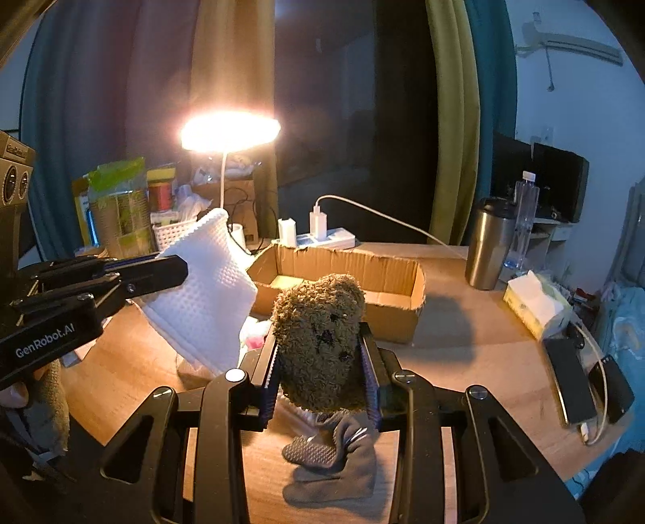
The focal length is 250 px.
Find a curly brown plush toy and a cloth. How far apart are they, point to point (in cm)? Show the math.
Curly brown plush toy: pixel (317, 317), depth: about 10.5 cm
Cloth: pixel (200, 317), depth: about 15.0 cm
Gap in the image plane: about 7.9 cm
Depth gap = 15.0 - 10.5 = 4.5 cm
Total distance = sqrt(gap in the image plane^2 + depth gap^2) = sqrt(7.9^2 + 4.5^2) = 9.1 cm
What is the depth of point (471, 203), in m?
0.895
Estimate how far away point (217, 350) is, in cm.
16.2
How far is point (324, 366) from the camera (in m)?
0.097
